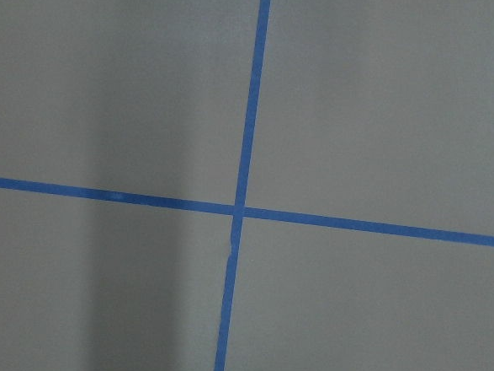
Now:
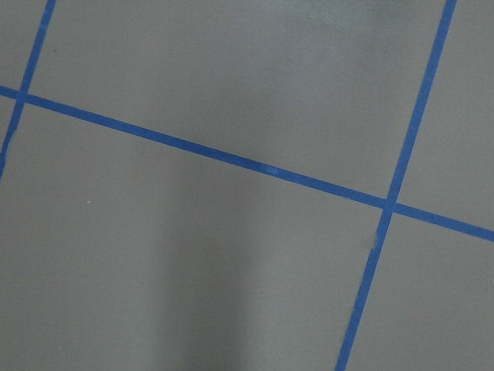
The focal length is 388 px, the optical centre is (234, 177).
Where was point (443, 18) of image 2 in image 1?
[261, 15]
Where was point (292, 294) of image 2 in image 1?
[159, 315]
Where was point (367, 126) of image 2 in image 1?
[204, 136]
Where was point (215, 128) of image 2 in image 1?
[50, 163]
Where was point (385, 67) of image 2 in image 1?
[211, 74]
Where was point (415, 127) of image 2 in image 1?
[251, 130]
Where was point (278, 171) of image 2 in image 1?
[123, 196]
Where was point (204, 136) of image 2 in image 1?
[40, 172]
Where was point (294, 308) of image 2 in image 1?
[163, 328]
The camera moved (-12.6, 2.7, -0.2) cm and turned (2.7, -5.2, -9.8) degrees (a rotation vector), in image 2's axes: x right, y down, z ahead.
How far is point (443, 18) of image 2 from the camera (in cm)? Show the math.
In image 1: (261, 15)
Lens distortion: small
Without the rotation = (261, 15) rotated by (-2.7, 5.2, 9.8) degrees = (321, 44)
Shift in x = 321 - 443 = -122 px
Pixels from centre = 321 - 234 = 87 px
Depth = (focal length * move right - pixels from centre * move ahead) / shift = (388 * (-12.6) - 87 * (-0.2)) / (-122) = (-4888.8 - (-17.4)) / (-122) = -4871.4 / (-122) = 39.9 cm
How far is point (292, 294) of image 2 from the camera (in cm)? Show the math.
In image 1: (159, 315)
Lens distortion: small
Without the rotation = (159, 315) rotated by (-2.7, 5.2, 9.8) degrees = (170, 322)
Shift in x = 170 - 292 = -122 px
Pixels from centre = 170 - 234 = -64 px
Depth = (focal length * move right - pixels from centre * move ahead) / shift = (388 * (-12.6) - (-64) * (-0.2)) / (-122) = (-4888.8 - 12.8) / (-122) = -4901.6 / (-122) = 40.2 cm
